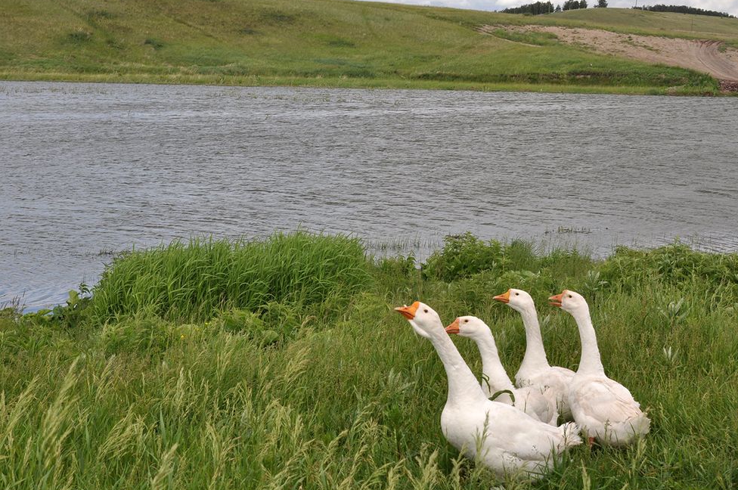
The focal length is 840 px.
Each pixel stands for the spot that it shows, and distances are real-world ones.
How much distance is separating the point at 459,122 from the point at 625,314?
27.6 metres

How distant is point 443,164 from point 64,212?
1094 centimetres

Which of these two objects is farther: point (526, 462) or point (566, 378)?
point (566, 378)

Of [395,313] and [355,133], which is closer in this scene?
[395,313]

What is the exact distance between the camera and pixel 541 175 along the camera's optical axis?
2137 centimetres

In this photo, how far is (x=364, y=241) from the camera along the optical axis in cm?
1305

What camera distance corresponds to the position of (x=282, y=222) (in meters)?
14.6

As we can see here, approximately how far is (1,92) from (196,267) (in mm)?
39065

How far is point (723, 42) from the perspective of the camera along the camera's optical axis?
7283 cm

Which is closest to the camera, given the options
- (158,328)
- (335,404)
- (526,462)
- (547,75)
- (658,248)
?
(526,462)

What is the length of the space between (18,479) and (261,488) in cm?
100

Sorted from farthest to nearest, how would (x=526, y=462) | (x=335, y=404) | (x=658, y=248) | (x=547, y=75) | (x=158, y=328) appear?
1. (x=547, y=75)
2. (x=658, y=248)
3. (x=158, y=328)
4. (x=335, y=404)
5. (x=526, y=462)

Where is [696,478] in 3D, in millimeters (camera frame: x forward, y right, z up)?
(4199, 1622, -1155)

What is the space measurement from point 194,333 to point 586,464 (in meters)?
3.32

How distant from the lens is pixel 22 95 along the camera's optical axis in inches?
1641

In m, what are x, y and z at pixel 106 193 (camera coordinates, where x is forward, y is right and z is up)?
(17.20, -5.45, 1.07)

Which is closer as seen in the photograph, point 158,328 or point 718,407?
point 718,407

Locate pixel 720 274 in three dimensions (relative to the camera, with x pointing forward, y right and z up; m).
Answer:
(9.28, 3.85, -0.33)

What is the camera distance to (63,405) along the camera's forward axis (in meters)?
4.37

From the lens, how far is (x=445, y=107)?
41.0 m

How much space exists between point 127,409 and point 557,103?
42.1 metres

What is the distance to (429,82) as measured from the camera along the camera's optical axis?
57302mm

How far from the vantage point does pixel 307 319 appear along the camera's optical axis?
7.43 meters
